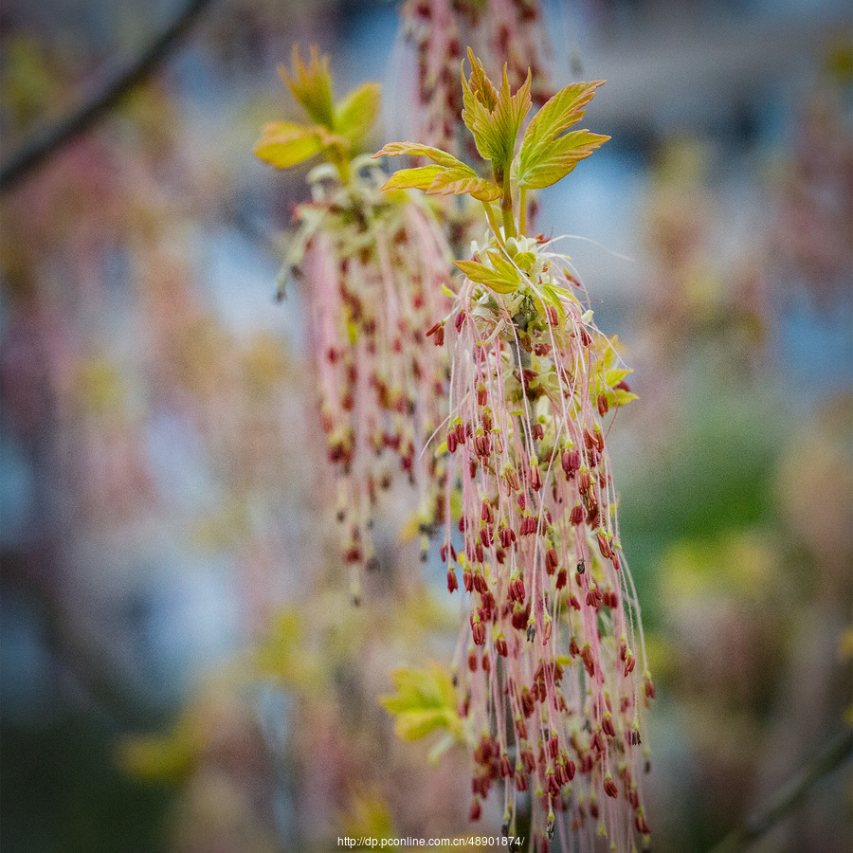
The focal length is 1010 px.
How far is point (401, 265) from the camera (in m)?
0.172
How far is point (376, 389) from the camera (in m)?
0.175
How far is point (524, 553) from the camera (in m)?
0.139
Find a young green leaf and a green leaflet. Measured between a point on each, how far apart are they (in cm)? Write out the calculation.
Young green leaf: at (494, 115), depth: about 13.3 cm
Green leaflet: at (553, 146), depth: about 13.7 cm
Offset in the image plane: about 0.9 cm
Depth offset = 13.7 - 13.3 = 0.4 cm
Distance = sqrt(offset in the image plane^2 + depth offset^2) = sqrt(0.9^2 + 0.4^2) = 1.0 cm
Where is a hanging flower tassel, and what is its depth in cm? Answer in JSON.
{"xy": [366, 306], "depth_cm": 17.4}
